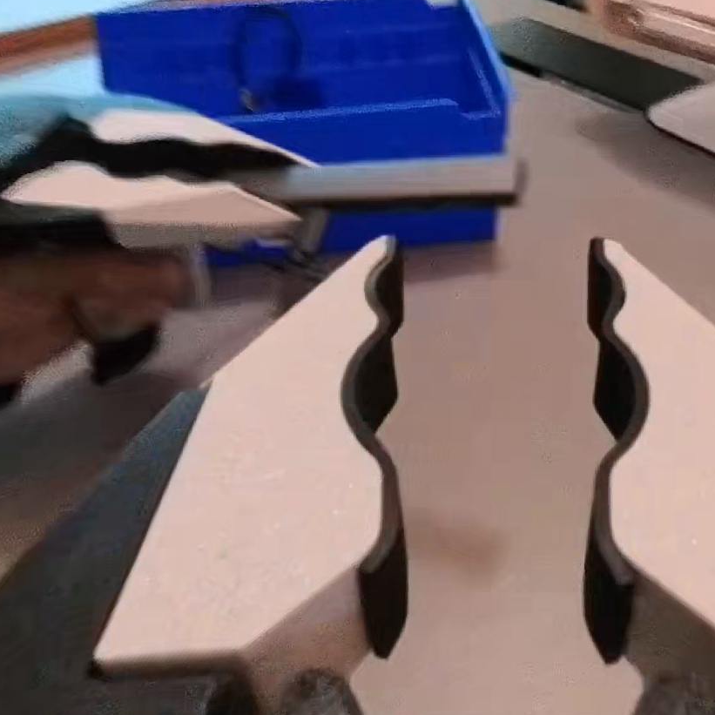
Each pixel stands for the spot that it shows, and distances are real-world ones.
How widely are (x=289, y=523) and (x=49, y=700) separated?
2.4 centimetres

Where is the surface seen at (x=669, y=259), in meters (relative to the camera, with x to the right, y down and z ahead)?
(0.202, -0.064, 0.416)

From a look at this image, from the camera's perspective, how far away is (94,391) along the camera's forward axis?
15.84 inches

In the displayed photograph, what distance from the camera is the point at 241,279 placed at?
1.501ft

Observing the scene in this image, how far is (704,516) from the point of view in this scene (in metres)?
0.070

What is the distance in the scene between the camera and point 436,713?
255mm

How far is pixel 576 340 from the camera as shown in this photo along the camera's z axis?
37.6cm

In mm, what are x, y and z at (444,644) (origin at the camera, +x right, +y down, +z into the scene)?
(36, 107, 272)

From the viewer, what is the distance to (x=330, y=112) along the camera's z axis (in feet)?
1.266

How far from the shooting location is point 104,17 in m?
0.554

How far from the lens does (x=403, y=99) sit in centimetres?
57.8

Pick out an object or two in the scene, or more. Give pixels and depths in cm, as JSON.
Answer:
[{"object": "blue bin", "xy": [348, 77], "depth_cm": 57.1}]
